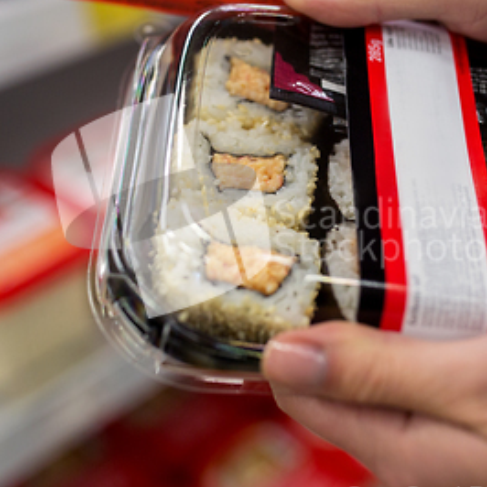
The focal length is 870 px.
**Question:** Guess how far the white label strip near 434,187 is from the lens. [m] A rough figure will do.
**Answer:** 0.28m

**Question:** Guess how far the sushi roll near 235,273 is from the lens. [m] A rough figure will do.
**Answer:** 0.26m

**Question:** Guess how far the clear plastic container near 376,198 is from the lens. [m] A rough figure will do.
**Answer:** 0.27m

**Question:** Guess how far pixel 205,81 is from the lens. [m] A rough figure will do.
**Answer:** 0.29m

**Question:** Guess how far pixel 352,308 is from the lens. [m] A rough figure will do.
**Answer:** 0.26m

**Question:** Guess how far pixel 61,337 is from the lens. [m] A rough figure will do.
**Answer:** 0.46m

